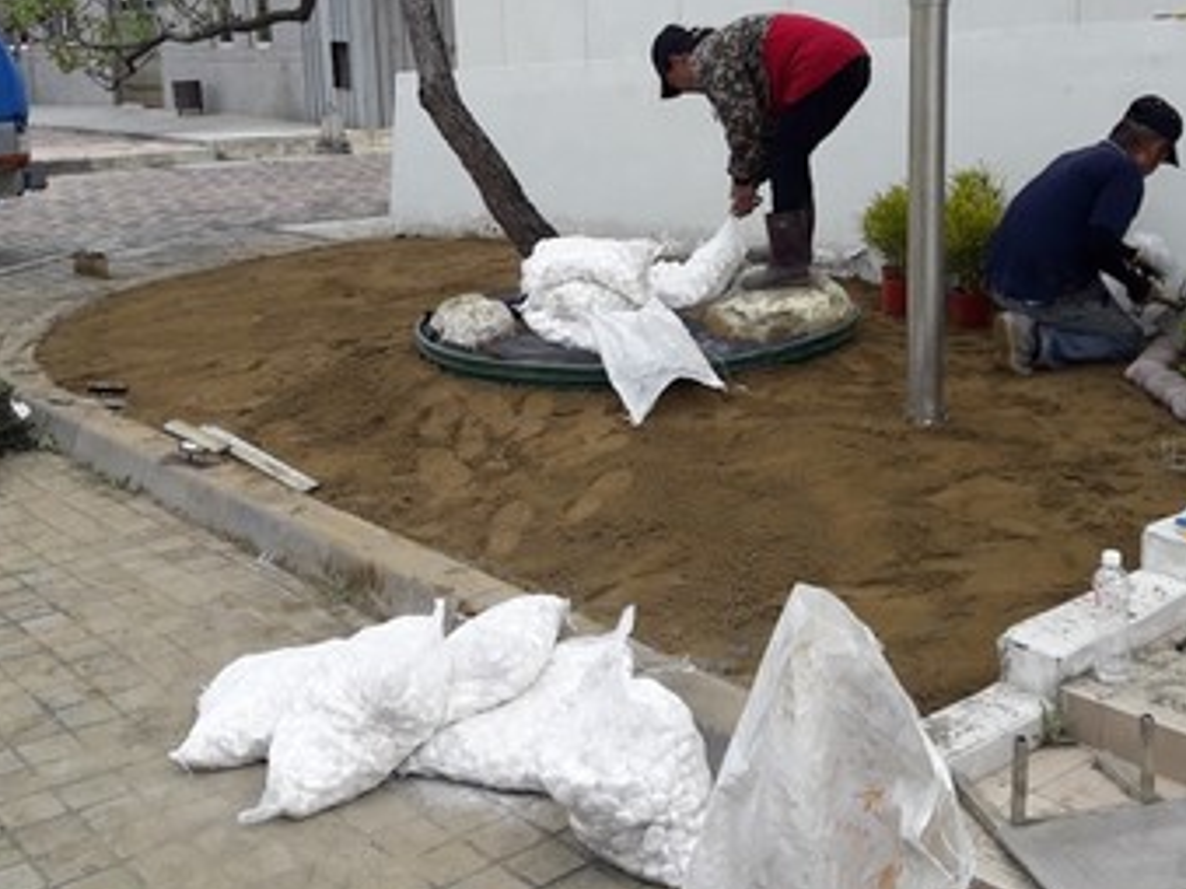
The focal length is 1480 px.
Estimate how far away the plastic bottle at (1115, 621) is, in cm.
368.6
